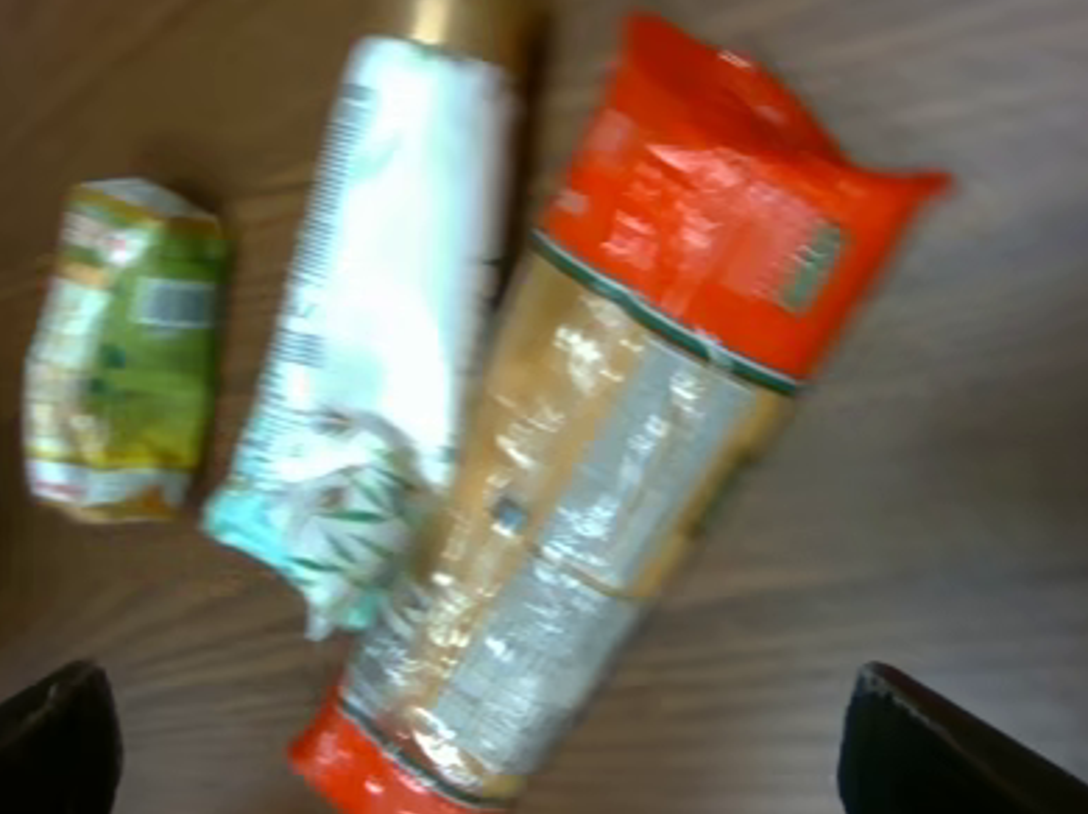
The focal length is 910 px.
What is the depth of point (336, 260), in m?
0.269
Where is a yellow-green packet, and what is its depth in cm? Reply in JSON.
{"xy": [121, 366], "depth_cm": 35.8}
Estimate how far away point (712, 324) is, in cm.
24.1
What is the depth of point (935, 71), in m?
0.234
